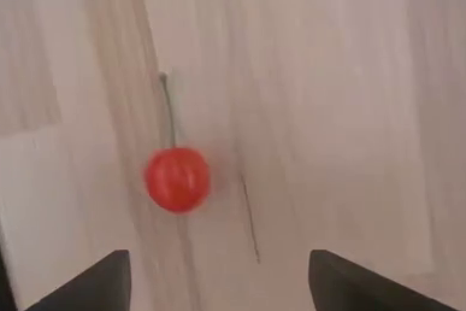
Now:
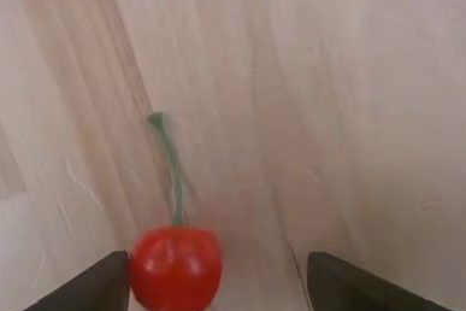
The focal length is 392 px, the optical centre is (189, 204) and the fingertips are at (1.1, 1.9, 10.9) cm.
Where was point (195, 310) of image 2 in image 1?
[190, 204]
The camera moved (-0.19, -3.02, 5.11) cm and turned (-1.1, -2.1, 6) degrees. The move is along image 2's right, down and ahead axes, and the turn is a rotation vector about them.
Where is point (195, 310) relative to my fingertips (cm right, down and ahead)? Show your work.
Match in image 1: (190, 204)
Lens distortion: small
Without the rotation = (190, 204) rotated by (1.1, 2.1, -6) degrees = (204, 196)
Parallax in y = 196 - 310 = -114 px
Pixels from centre = 196 - 204 = -8 px
Depth = (focal length * move down - pixels from centre * move ahead) / parallax = (392 * (-3.02) - (-8) * 5.11) / (-114) = (-1183.84 - (-40.88)) / (-114) = -1142.96 / (-114) = 10.0 cm
Right of the camera = (x - centre x) * depth / focal length = (195 - 189) * 10.0 / 392 = 0.2 cm
Down from the camera = (y - centre y) * depth / focal length = (310 - 204) * 10.0 / 392 = 2.7 cm
Offset = (right, down, depth) - fingertips = (0.2, 2.7, 10.0) - (1.1, 1.9, 10.9) = (-0.9, 0.8, -0.9) cm
Between the fingers? yes
